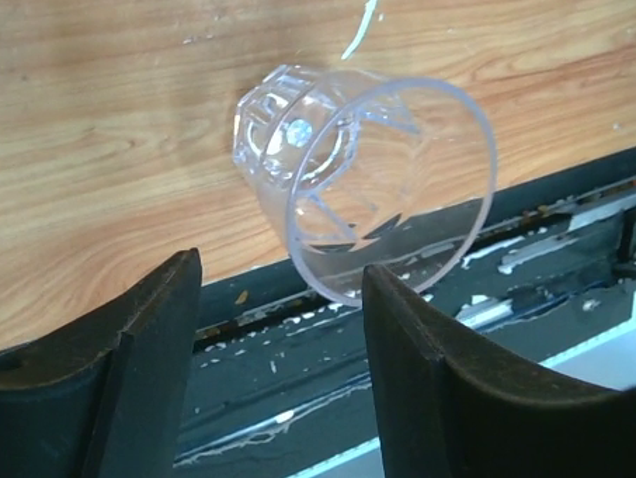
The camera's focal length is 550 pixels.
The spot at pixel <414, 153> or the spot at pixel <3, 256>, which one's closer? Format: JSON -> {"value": "spot at pixel <3, 256>"}
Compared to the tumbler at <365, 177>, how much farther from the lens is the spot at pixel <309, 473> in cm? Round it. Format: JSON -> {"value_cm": 8}
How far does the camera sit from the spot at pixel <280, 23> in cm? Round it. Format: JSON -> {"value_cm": 23}
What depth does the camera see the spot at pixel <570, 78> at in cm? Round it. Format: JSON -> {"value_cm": 32}
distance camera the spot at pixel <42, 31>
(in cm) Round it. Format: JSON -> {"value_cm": 19}
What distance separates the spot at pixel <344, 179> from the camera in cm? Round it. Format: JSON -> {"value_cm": 28}
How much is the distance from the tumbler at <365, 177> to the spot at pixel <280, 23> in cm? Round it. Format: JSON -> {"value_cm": 9}
